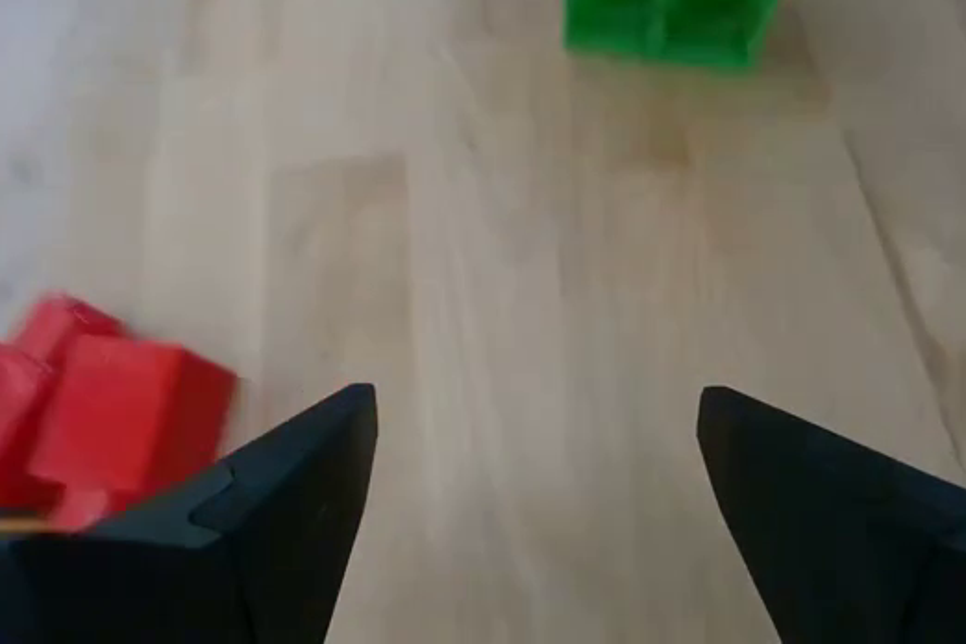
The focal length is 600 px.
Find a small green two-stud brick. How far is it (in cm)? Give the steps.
Position in the image: (680, 21)
Endpoints: (565, 24), (767, 24)
Size in pixels = 767 − 565 = 202 px
Physical size ≈ 6.4 cm
Depth = focal length × physical size / size in pixels = 600 × 6.4 / 202 = 19.0 cm
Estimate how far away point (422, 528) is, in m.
0.163
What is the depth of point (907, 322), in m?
0.164
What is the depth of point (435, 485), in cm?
16.6
